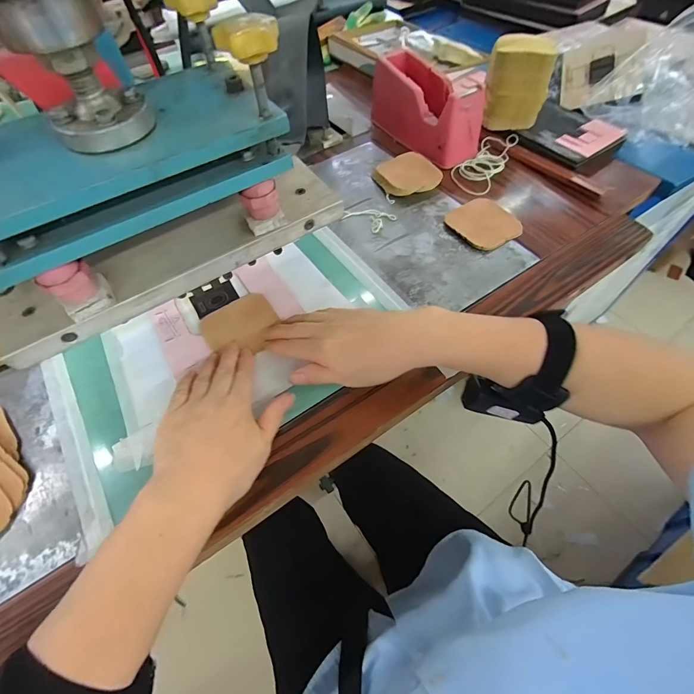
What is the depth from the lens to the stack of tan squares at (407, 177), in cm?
51.6
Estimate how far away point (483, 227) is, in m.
0.450
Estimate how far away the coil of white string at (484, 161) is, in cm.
53.0
